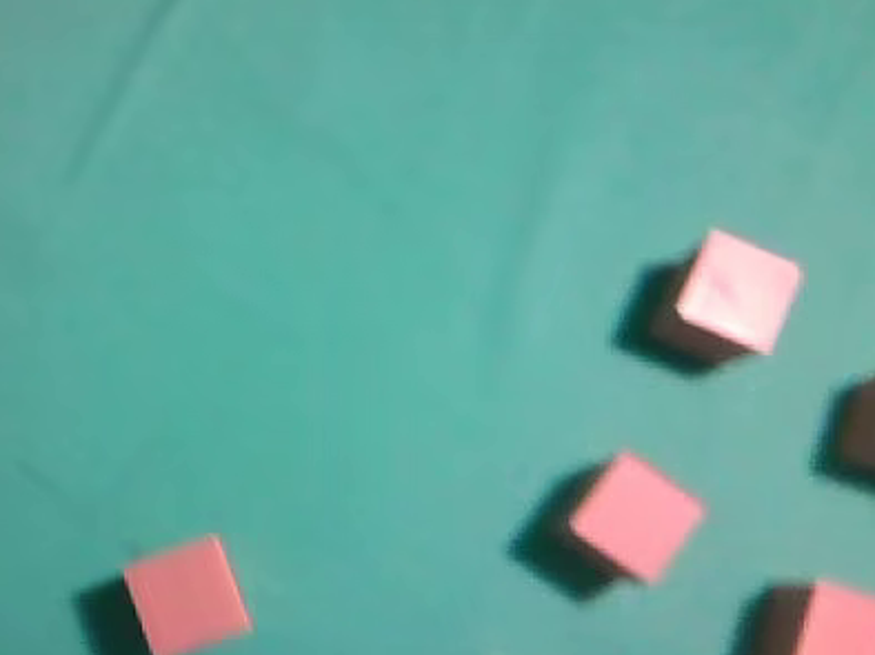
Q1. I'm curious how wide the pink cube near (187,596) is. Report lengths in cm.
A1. About 3.0 cm across.

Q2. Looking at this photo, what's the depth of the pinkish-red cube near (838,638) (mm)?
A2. 329 mm from the camera.

